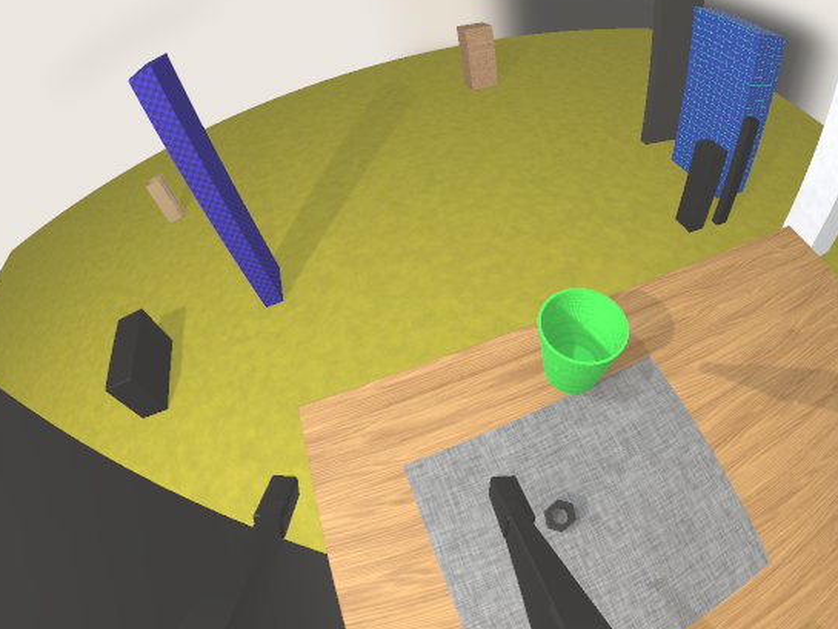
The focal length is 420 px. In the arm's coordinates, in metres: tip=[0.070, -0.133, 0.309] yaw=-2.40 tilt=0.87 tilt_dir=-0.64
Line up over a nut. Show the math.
Nut: at (563, 506)
Where the gripper would land if lowered straight down: (451, 556)
Offset right in the picture ≈ 0.103 m
Offset up in the picture ≈ 0.034 m
Picture right, in the arm's axes = (cos(yaw), sin(yaw)) = (cos(-2.40), sin(-2.40)) = (-0.737, -0.675)
Picture up, in the arm's axes = (-sin(yaw), cos(yaw)) = (0.675, -0.737)
Move = offset right × picture right + offset up × picture up = 0.103 × (-0.737, -0.675) + 0.034 × (0.675, -0.737) = (-0.053, -0.095) m
Goal = tip + move = (0.070, -0.133) + (-0.053, -0.095) = (0.017, -0.228) m
Length of the move = √((-0.053)² + (-0.095)²) = 0.109 m
Lined up before moving (within 0.02 m)? 0.109 ≥ 0.02, so no
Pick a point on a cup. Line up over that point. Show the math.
Cup: at (580, 337)
Where the gripper would land if lowered straight down: (451, 556)
Offset right in the picture ≈ 0.154 m
Offset up in the picture ≈ 0.208 m
Picture right, in the arm's axes = (cos(yaw), sin(yaw)) = (cos(-2.40), sin(-2.40)) = (-0.737, -0.675)
Picture up, in the arm's axes = (-sin(yaw), cos(yaw)) = (0.675, -0.737)
Move = offset right × picture right + offset up × picture up = 0.154 × (-0.737, -0.675) + 0.208 × (0.675, -0.737) = (0.027, -0.257) m
Goal = tip + move = (0.070, -0.133) + (0.027, -0.257) = (0.097, -0.390) m
Length of the move = √(0.027² + (-0.257)²) = 0.258 m
Lined up before moving (within 0.02 m)? 0.258 ≥ 0.02, so no
